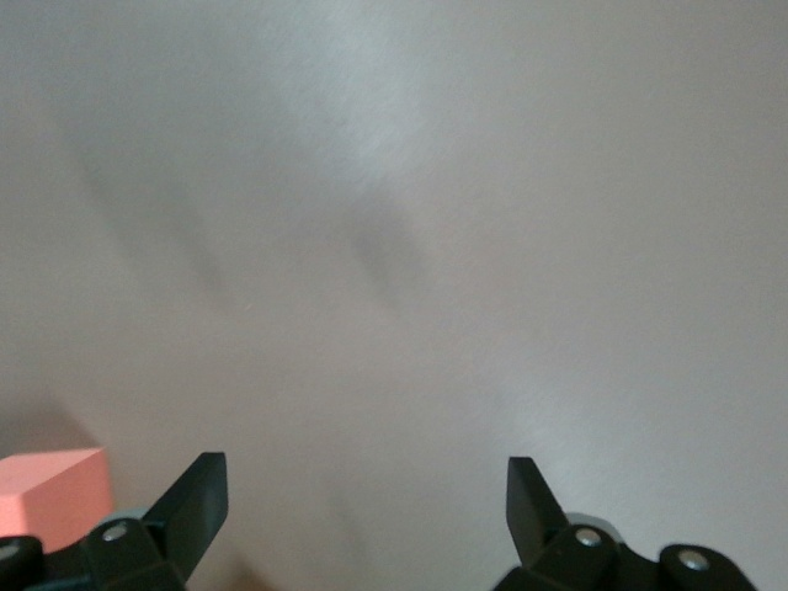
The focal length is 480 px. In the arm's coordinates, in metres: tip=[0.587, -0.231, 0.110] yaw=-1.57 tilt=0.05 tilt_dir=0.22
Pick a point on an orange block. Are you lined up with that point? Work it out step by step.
Orange block: at (56, 493)
Spot straight below the gripper: (382, 399)
Error right in the image ≈ -0.170 m
Error up in the image ≈ -0.037 m
Image right, in the arm's axes = (cos(yaw), sin(yaw)) = (cos(-1.57), sin(-1.57)) = (0.001, -1.000)
Image up, in the arm's axes = (-sin(yaw), cos(yaw)) = (1.000, 0.001)
Move = error right × image right + error up × image up = -0.170 × (0.001, -1.000) + (-0.037) × (1.000, 0.001) = (-0.037, 0.170) m
New position = tip + move = (0.587, -0.231) + (-0.037, 0.170) = (0.550, -0.061) m
Distance to move = √((-0.037)² + 0.170²) = 0.174 m
Lined up (within 0.02 m)? 0.174 ≥ 0.02, so no
